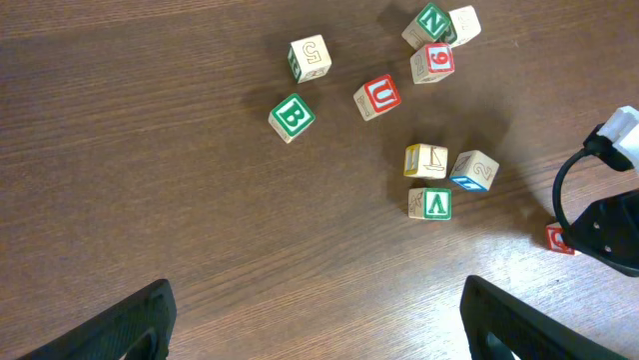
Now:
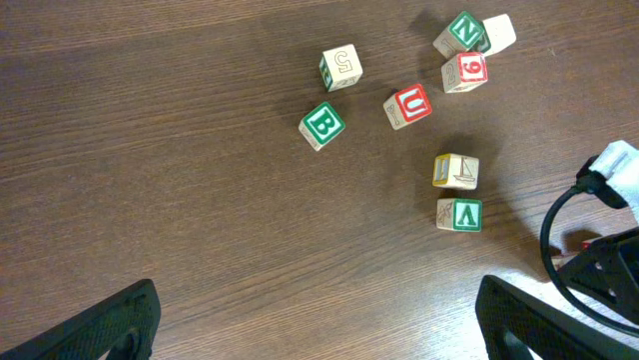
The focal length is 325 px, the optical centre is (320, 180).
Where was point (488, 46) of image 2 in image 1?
[455, 37]
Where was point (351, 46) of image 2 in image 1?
[320, 37]
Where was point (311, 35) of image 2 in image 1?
[278, 26]
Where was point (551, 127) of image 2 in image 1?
[516, 116]
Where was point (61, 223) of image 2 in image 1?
[16, 225]
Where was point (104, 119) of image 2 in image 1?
[61, 114]
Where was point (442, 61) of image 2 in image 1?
[411, 52]
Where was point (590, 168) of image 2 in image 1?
moved
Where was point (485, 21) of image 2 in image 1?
[451, 12]
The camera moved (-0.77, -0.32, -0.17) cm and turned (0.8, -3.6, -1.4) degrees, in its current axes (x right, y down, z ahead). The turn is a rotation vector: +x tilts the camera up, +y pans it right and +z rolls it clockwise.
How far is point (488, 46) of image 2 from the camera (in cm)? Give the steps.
Same point in image 1: (455, 37)
Lens distortion: small
With the camera's turn undone = (455, 37) rotated by (-0.8, 3.6, 1.4) degrees = (482, 42)
Disparity in x = 482 - 488 = -6 px, too small to triangulate
Depth by eye ≈ 32.7 cm
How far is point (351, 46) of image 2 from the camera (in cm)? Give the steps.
Same point in image 1: (320, 37)
Lens distortion: small
With the camera's turn undone = (320, 37) rotated by (-0.8, 3.6, 1.4) degrees = (344, 42)
Disparity in x = 344 - 351 = -7 px, too small to triangulate
Depth by eye ≈ 30.0 cm
